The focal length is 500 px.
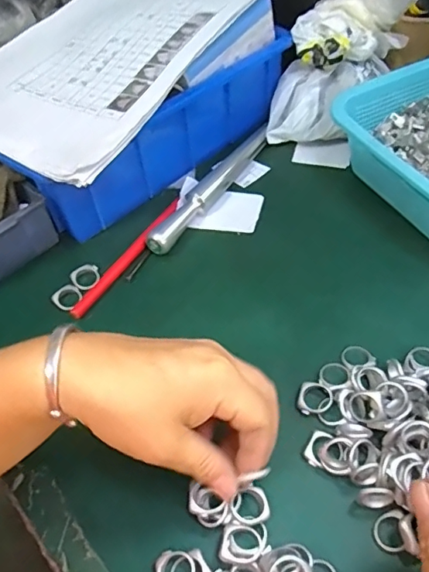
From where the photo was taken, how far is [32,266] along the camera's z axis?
425 millimetres

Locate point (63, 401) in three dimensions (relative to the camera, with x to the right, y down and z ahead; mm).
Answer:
(-72, 55, 241)

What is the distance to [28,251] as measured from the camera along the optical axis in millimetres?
419

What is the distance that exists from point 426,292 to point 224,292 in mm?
159

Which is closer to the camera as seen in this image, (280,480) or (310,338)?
(280,480)

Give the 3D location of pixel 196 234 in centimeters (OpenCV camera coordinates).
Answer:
(-1.6, -4.5, 43.7)

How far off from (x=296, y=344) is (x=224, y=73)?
0.820ft

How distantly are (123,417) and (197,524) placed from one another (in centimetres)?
9.3

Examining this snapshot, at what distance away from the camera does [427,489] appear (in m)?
0.218

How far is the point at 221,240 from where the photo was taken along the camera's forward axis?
17.02 inches

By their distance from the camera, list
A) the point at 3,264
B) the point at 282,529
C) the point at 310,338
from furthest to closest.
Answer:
the point at 3,264
the point at 310,338
the point at 282,529

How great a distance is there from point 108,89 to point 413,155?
0.250 m

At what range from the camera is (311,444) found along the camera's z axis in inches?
12.09

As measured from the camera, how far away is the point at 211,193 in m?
0.451

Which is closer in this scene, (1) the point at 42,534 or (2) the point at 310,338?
(1) the point at 42,534

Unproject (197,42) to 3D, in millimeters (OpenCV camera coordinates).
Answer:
(-13, -200, 411)

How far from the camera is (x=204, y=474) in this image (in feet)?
0.857

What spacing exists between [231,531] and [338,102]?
34.6 cm

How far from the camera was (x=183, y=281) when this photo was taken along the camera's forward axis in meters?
0.408

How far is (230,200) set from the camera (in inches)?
18.18

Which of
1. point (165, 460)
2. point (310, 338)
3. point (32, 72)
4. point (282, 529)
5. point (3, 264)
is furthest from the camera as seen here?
point (32, 72)

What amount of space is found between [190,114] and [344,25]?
0.558 ft

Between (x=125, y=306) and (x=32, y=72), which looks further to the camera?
(x=32, y=72)
